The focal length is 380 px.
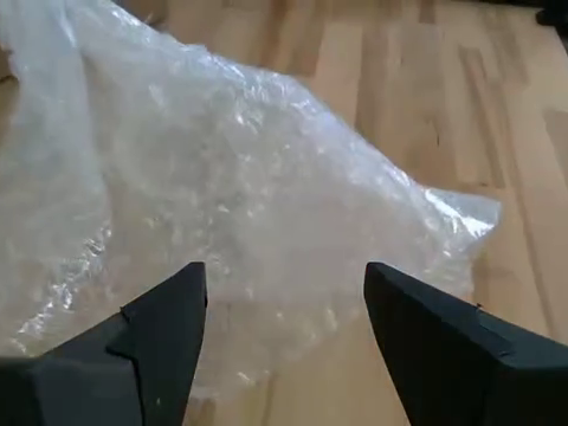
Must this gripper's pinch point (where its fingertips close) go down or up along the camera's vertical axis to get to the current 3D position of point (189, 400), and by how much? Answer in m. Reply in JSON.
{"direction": "down", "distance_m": 0.084}

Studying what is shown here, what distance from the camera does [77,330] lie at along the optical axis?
0.23 metres

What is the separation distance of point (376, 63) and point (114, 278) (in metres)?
0.34

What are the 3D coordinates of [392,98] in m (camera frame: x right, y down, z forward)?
(0.106, -0.113, 0.387)

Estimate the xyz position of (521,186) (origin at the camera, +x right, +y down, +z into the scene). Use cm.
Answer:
(19.3, -2.2, 32.7)

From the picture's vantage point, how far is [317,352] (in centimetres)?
23.1

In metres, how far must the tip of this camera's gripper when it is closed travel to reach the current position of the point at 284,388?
0.13

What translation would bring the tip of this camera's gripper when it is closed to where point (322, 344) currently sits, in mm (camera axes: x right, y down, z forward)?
(21, 60, 124)

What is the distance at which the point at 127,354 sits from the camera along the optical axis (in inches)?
2.28

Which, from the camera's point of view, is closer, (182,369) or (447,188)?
(182,369)

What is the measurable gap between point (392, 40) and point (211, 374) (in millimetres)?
411

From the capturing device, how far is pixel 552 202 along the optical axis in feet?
1.04

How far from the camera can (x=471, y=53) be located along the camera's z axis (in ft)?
1.46

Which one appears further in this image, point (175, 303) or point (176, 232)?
point (176, 232)

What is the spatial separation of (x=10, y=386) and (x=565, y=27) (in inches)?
25.05

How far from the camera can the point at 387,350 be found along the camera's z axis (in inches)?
3.73

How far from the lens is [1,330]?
219 millimetres

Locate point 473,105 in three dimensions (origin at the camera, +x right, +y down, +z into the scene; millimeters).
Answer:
(184, -105, 388)

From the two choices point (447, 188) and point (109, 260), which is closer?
point (109, 260)

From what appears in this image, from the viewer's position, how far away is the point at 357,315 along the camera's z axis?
0.809ft

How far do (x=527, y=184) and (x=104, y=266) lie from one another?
33.5 cm

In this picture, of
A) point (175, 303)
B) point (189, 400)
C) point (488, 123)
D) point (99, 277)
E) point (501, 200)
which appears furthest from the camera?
point (488, 123)

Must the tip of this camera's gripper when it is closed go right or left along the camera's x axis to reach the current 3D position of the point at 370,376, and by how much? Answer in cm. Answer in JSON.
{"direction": "right", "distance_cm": 4.8}

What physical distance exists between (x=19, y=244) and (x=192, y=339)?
0.769 feet

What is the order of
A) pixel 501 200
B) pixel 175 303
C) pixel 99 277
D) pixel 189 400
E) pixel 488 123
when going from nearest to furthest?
pixel 175 303 → pixel 189 400 → pixel 99 277 → pixel 501 200 → pixel 488 123

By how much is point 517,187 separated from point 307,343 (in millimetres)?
223

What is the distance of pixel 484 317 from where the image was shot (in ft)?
0.24
